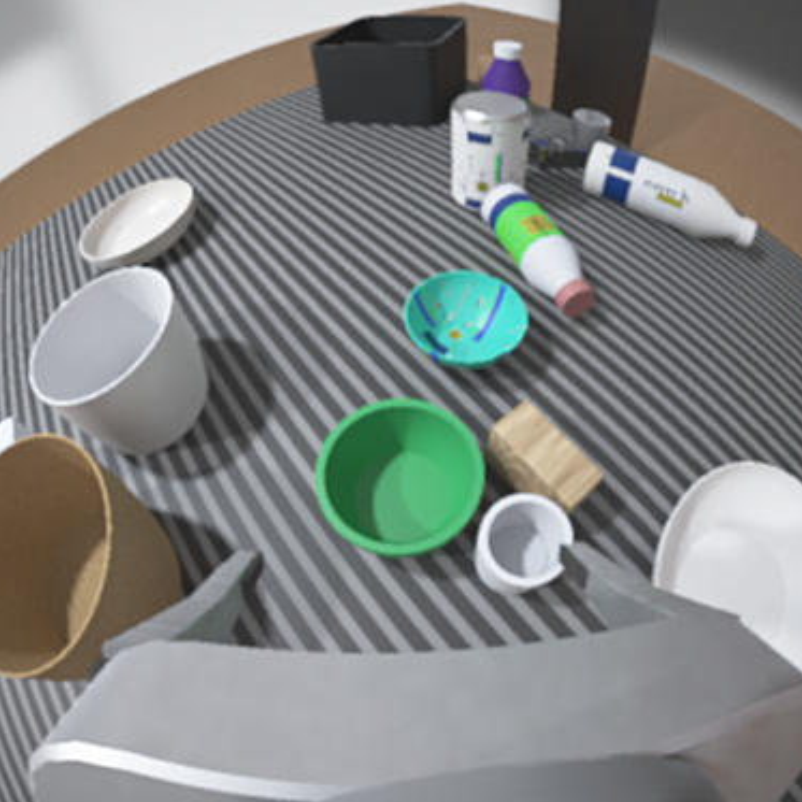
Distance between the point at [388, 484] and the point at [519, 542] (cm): 9.0
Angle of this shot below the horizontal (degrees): 58
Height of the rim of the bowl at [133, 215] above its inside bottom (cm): 3.2
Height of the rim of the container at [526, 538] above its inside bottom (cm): 3.8
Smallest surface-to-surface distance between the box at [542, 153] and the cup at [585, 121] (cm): 1.3
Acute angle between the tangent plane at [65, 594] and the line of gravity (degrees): 90
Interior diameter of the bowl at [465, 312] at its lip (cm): 8.4
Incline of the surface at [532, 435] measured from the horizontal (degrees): 0
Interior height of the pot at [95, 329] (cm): 8.7
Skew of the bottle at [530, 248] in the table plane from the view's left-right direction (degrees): 74
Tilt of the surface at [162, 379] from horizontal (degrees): 87
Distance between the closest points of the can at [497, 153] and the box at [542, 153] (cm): 5.8
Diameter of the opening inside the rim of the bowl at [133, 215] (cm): 14.2
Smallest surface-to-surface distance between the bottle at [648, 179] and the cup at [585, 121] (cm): 5.3
